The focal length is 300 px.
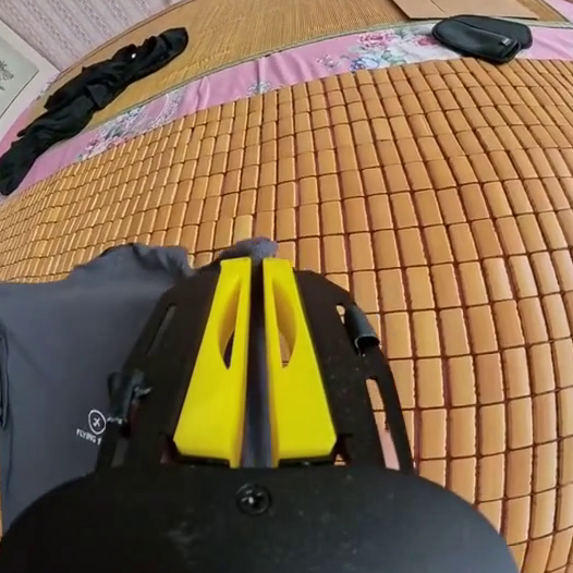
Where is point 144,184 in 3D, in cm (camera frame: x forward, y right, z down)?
(39.7, -20.6, -14.7)

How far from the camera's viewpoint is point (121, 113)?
0.53 m

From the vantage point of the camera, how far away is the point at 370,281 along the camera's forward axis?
0.25 meters

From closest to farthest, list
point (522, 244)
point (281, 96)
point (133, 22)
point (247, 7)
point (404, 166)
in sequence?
1. point (522, 244)
2. point (404, 166)
3. point (281, 96)
4. point (247, 7)
5. point (133, 22)

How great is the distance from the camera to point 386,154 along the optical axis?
295mm

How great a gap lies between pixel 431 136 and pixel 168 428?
349 mm

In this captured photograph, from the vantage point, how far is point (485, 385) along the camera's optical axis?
0.20 metres

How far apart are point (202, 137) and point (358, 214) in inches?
10.39

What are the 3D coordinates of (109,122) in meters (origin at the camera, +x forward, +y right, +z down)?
(0.533, -0.383, -0.356)

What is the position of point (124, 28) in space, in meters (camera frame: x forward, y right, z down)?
(0.944, -0.712, -1.166)

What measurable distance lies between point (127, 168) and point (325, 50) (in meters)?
0.38

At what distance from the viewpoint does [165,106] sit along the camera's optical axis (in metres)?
0.47

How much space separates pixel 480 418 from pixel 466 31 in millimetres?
516

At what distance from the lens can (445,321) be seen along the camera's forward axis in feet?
0.73

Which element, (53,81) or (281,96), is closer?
(281,96)

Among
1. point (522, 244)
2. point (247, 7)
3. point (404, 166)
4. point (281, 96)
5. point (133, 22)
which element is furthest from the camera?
point (133, 22)

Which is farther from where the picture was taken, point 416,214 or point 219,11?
point 219,11

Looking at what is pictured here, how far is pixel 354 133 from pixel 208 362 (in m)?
0.32

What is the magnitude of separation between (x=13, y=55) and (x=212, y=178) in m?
1.56

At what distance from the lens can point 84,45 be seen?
96.2 centimetres

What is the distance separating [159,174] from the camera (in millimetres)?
388

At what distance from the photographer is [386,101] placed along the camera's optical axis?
0.32m

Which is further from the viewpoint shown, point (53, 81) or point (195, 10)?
point (53, 81)
